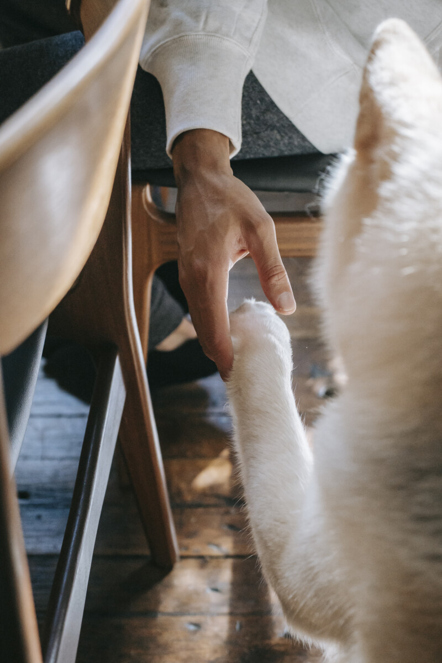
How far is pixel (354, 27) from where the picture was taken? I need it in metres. approximately 0.555 m
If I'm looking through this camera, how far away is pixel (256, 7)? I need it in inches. approximately 20.9 in
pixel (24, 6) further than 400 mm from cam yes
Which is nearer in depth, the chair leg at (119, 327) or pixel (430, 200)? pixel (430, 200)
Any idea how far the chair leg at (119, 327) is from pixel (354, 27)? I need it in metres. approximately 0.330 m
